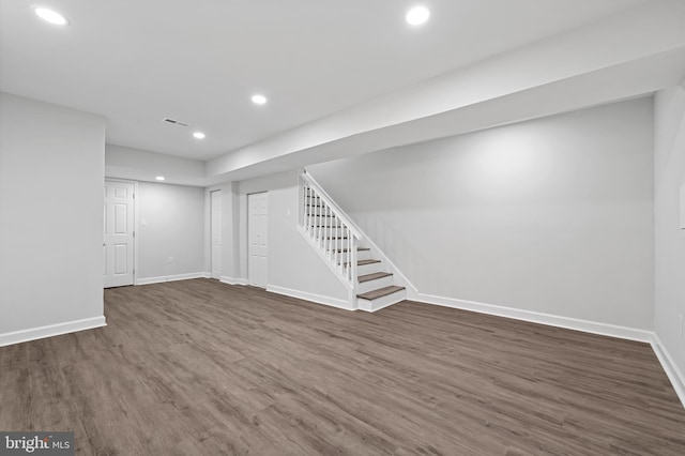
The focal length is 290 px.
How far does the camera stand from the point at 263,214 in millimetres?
6035

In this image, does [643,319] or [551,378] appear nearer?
[551,378]

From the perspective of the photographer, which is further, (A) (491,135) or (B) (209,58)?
(A) (491,135)

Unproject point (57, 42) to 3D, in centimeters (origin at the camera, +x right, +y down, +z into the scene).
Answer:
(-225, -147, 225)

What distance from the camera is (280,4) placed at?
6.18 feet

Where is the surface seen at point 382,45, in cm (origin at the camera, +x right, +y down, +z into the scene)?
(33, -148, 231)

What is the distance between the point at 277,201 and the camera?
554cm

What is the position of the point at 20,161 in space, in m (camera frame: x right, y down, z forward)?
(-3.54, -0.74, 3.14)

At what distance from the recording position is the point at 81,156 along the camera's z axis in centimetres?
352

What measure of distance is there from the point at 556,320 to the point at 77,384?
4.89 meters

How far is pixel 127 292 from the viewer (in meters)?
5.62

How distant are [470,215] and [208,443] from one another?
401 centimetres

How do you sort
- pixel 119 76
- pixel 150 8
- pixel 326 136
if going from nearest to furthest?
1. pixel 150 8
2. pixel 119 76
3. pixel 326 136

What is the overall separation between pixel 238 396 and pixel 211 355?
0.85 meters

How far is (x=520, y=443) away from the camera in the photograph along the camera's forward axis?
159 centimetres

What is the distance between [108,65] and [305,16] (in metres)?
1.96

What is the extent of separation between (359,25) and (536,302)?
3.78m

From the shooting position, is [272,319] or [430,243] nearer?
[272,319]

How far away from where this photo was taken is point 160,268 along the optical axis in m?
6.80

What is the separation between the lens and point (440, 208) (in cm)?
457

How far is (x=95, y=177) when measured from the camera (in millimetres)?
3613

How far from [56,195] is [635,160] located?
6525 mm

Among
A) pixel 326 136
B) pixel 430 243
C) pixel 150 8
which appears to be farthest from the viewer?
pixel 430 243
